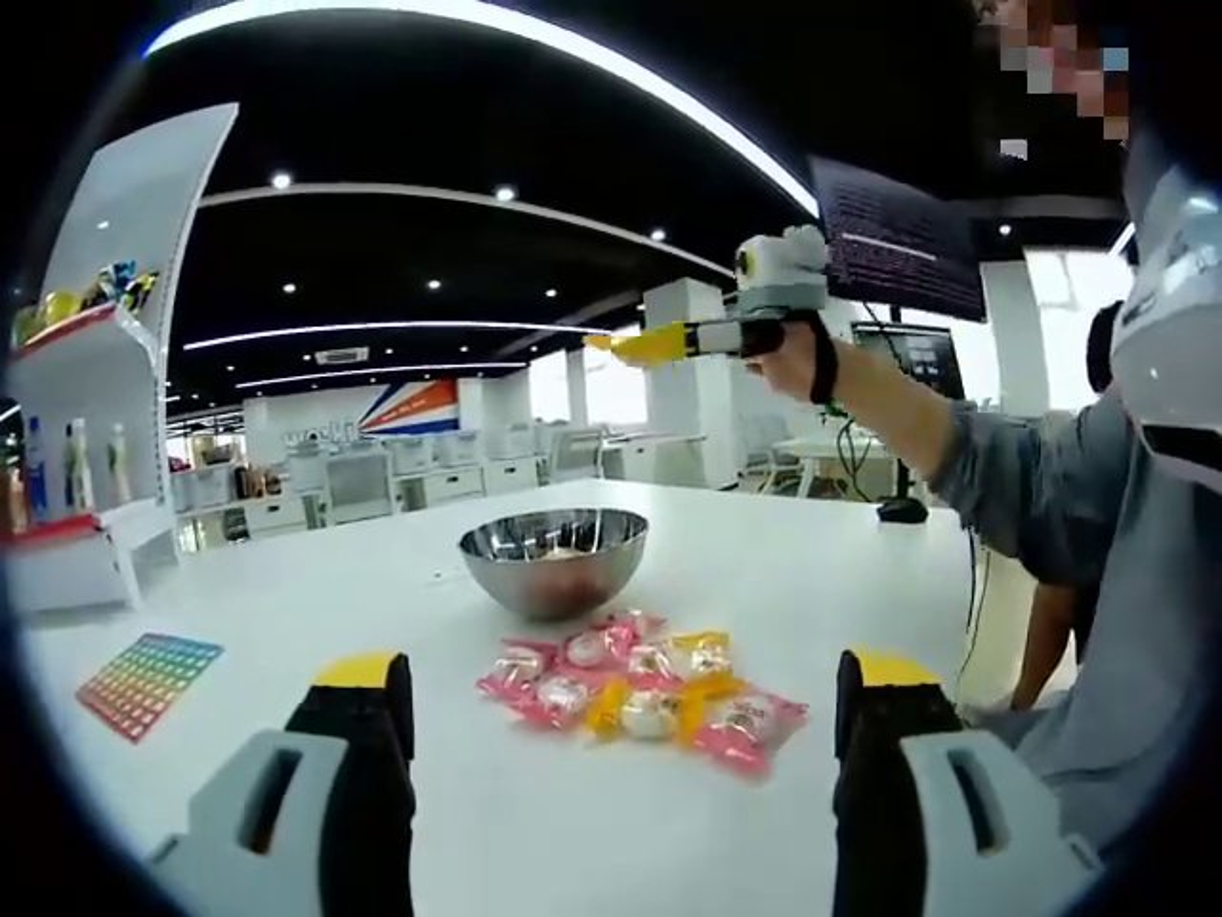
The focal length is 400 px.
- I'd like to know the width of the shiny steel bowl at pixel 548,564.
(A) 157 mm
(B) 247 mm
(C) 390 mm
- (A) 157 mm
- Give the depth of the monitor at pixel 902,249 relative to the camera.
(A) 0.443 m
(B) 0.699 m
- (B) 0.699 m
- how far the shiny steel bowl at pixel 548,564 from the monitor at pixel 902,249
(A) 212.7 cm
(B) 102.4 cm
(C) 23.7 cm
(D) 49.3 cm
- (B) 102.4 cm
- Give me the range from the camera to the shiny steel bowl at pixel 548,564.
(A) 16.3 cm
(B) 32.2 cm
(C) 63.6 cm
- (B) 32.2 cm
